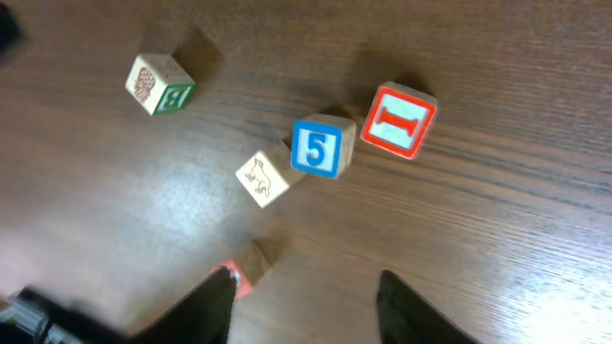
Between the pale wooden block located at column 266, row 175 and the cube located at column 160, row 85, which lies closer to the gripper fingers? Answer: closer: the pale wooden block
